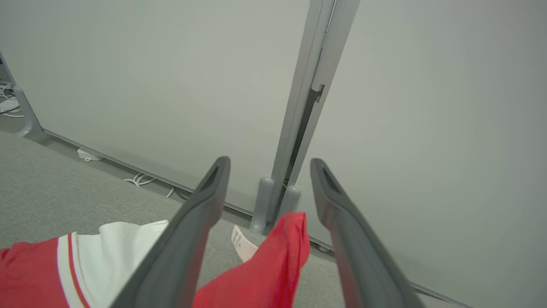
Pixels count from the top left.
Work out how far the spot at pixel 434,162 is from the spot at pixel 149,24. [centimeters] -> 60.1 centimeters.
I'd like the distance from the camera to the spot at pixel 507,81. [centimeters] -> 28.8 centimeters.
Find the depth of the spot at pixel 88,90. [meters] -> 0.537 meters.
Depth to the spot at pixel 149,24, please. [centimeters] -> 39.7 centimeters.
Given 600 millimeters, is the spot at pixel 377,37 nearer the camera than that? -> Yes.
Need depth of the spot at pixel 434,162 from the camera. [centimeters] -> 38.2 centimeters.
